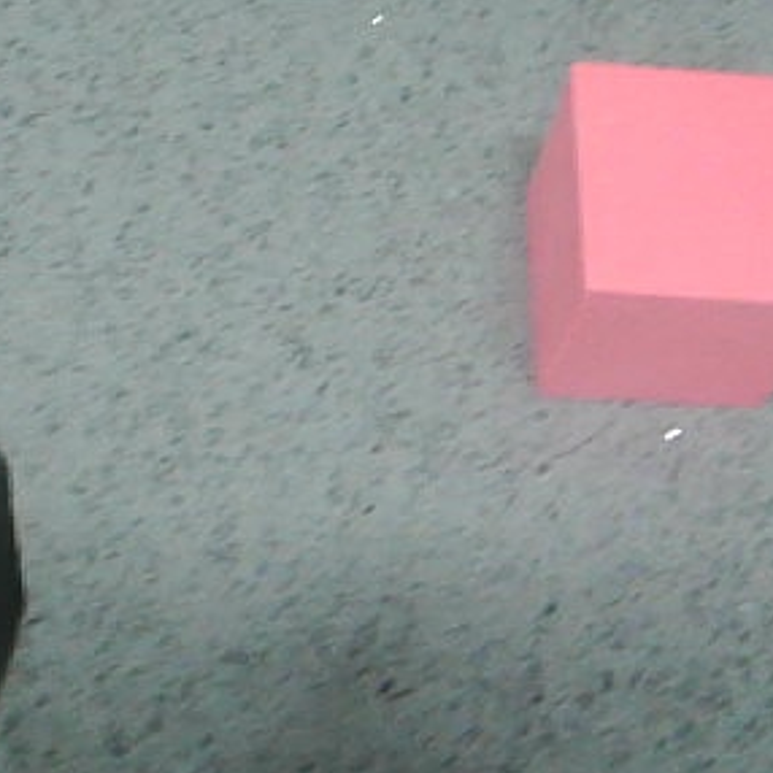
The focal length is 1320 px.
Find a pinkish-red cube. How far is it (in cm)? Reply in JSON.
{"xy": [685, 241], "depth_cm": 29.0}
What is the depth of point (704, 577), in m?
0.315
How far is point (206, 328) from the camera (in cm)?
32.7
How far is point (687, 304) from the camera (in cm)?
28.7
